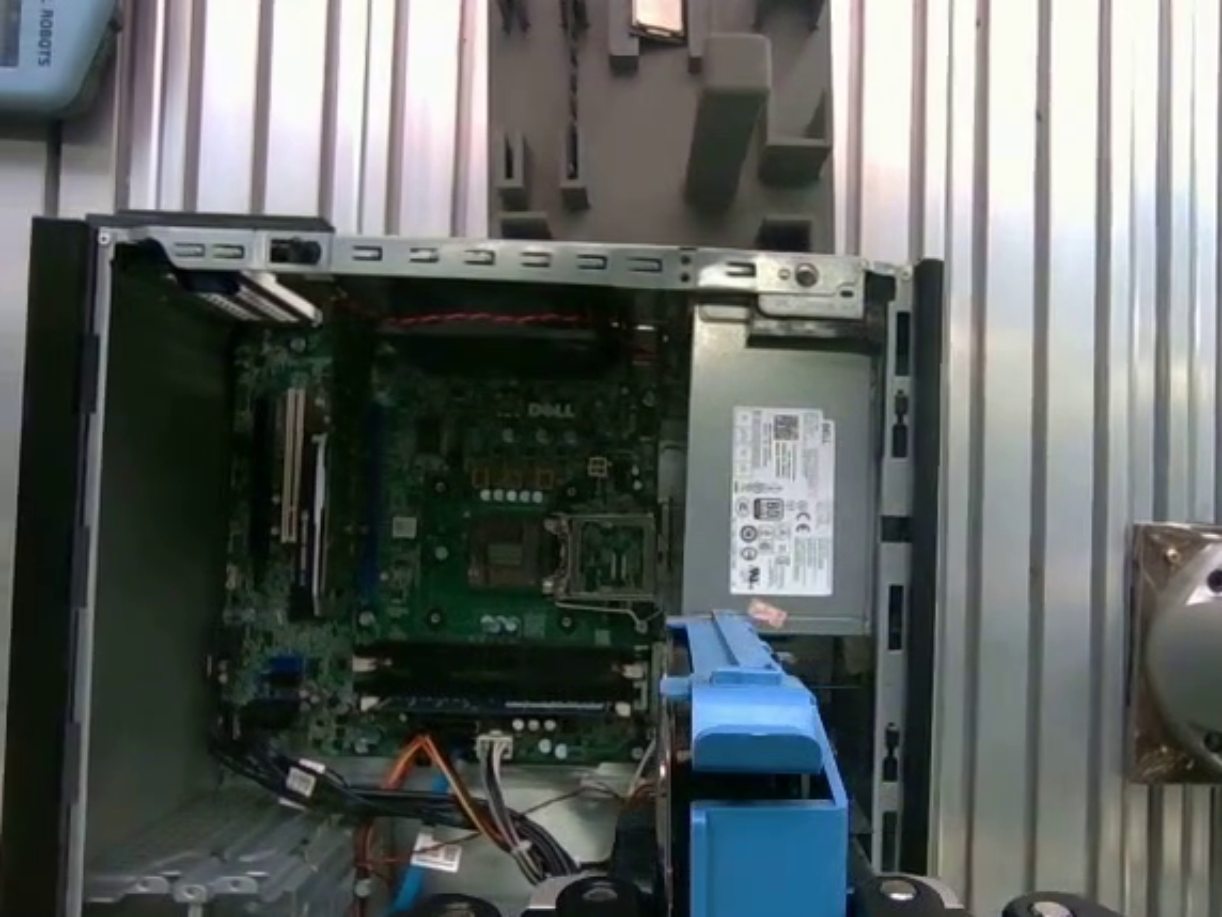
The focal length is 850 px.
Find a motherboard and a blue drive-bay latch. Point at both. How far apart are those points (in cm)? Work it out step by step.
Motherboard: at (449, 558), depth ≈ 48.5 cm
Blue drive-bay latch: at (765, 858), depth ≈ 11.1 cm
Offset in the image plane ≈ 14.3 cm
Depth offset = 48.5 - 11.1 = 37.4 cm
Total distance = √(offset in the image plane² + depth offset²) = √(14.3² + 37.4²) = 40.0 cm
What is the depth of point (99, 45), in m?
0.476
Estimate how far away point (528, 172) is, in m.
0.502
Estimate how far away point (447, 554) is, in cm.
48.4
